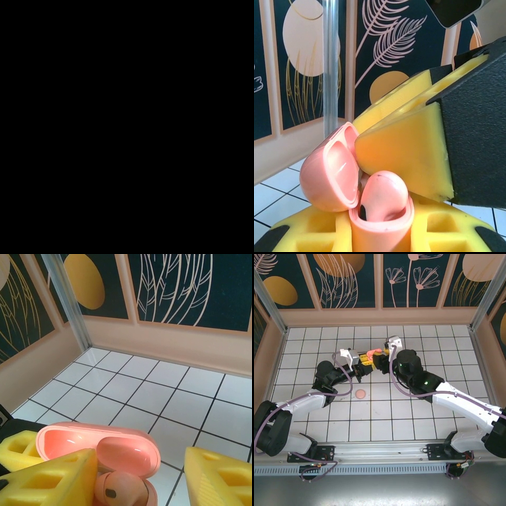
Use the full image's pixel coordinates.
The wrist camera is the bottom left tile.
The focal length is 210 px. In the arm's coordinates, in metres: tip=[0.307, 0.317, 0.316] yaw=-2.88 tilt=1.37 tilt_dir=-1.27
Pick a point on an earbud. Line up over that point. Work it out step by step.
Earbud: pixel (120, 490)
Where the gripper would land: (140, 458)
Error right in the image ≈ -0.008 m
Error up in the image ≈ -0.013 m
Image right, in the arm's axes = (cos(yaw), sin(yaw)) = (cos(-2.88), sin(-2.88)) = (-0.966, -0.259)
Image up, in the arm's axes = (-sin(yaw), cos(yaw)) = (0.259, -0.966)
Move = error right × image right + error up × image up = -0.008 × (-0.966, -0.259) + (-0.013) × (0.259, -0.966) = (0.004, 0.015) m
Goal = tip + move = (0.307, 0.317) + (0.004, 0.015) = (0.311, 0.332) m
Distance to move = √(0.004² + 0.015²) = 0.016 m
Lined up before the move (within 0.02 m)? 0.016 < 0.02, so yes
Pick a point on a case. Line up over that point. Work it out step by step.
Case: pixel (102, 446)
Where the gripper would land: (140, 458)
Error right in the image ≈ -0.016 m
Error up in the image ≈ 0.005 m
Image right, in the arm's axes = (cos(yaw), sin(yaw)) = (cos(-2.88), sin(-2.88)) = (-0.966, -0.259)
Image up, in the arm's axes = (-sin(yaw), cos(yaw)) = (0.259, -0.966)
Move = error right × image right + error up × image up = -0.016 × (-0.966, -0.259) + 0.005 × (0.259, -0.966) = (0.017, -0.001) m
Goal = tip + move = (0.307, 0.317) + (0.017, -0.001) = (0.324, 0.316) m
Distance to move = √(0.017² + (-0.001)²) = 0.017 m
Lined up before the move (within 0.02 m)? 0.017 < 0.02, so yes
